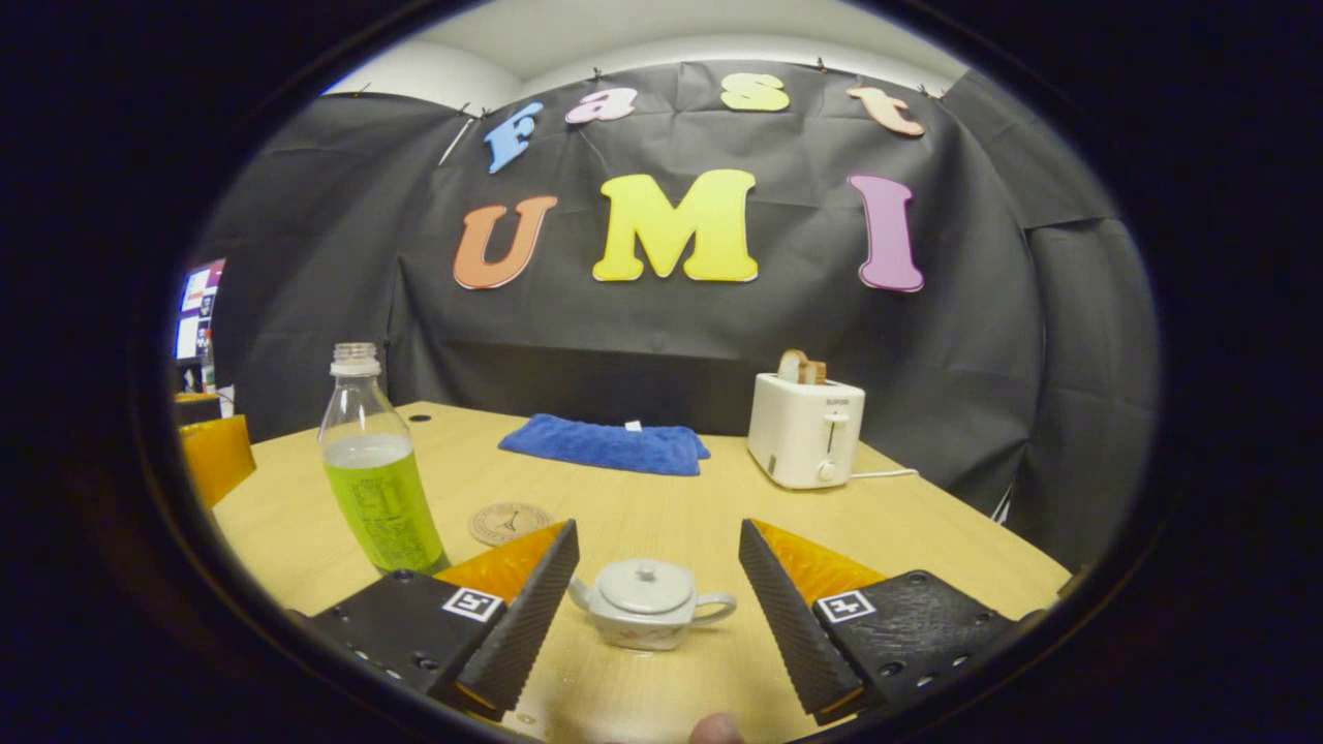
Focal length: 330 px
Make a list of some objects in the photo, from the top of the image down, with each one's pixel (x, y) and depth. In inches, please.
1. yellow letter M: [711, 211]; 24.7 in
2. orange letter U: [471, 271]; 30.0 in
3. white toaster: [802, 435]; 16.3 in
4. blue towel: [676, 451]; 22.0 in
5. round wooden coaster: [498, 524]; 11.0 in
6. white ceramic teapot: [634, 603]; 5.2 in

